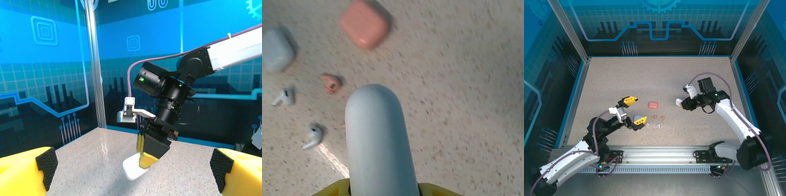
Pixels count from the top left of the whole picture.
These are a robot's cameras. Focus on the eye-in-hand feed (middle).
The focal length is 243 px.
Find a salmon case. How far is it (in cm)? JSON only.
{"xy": [365, 23], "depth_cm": 26.7}
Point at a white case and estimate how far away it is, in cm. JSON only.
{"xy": [379, 153], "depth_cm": 7.7}
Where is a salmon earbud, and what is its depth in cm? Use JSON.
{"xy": [331, 82], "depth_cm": 27.7}
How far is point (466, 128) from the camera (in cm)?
23.2
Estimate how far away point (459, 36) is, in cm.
24.9
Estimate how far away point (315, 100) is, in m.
0.297
